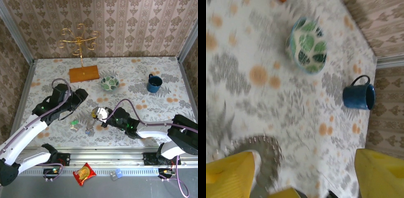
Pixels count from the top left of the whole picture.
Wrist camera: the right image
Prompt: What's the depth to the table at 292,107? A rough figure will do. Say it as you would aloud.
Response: thirty-nine centimetres

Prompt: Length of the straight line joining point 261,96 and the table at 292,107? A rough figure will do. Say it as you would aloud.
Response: nine centimetres

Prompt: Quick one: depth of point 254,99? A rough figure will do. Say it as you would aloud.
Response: thirty-two centimetres

